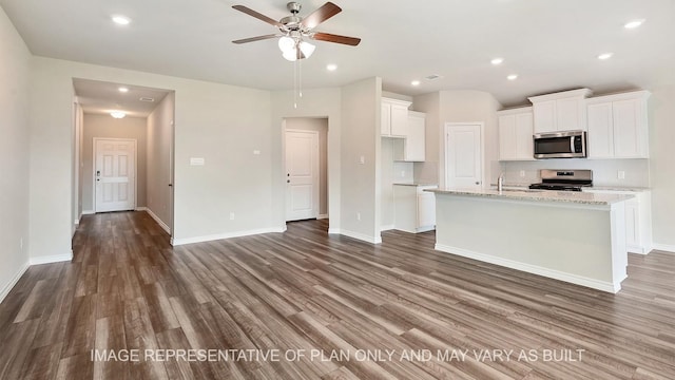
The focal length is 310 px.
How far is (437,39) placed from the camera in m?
3.69

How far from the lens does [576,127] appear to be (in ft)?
17.2

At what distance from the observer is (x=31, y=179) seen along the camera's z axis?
163 inches

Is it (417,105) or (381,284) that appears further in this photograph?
(417,105)

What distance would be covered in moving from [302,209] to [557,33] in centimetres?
573

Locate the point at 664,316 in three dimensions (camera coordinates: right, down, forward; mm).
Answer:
(2732, 1052, 2623)

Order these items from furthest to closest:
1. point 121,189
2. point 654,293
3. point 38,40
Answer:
point 121,189, point 38,40, point 654,293

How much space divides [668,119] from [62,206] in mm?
8822

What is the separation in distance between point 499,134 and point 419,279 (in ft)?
13.7

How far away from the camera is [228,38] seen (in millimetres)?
3611

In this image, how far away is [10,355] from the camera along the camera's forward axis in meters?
2.10

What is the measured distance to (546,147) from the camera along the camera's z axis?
560 centimetres

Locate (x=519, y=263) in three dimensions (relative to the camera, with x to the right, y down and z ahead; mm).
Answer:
(2214, 892, 3826)

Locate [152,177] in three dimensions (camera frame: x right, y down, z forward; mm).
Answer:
(-4775, -313, 8109)

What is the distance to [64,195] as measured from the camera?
4.39m

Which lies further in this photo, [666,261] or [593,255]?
[666,261]

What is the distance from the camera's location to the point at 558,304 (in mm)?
2861

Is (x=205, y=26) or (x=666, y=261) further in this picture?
(x=666, y=261)

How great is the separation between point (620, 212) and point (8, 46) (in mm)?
6538

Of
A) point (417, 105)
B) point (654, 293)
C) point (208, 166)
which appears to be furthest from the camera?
point (417, 105)

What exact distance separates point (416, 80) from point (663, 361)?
4.57 m

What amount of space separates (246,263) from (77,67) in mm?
3632

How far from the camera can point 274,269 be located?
12.8 feet
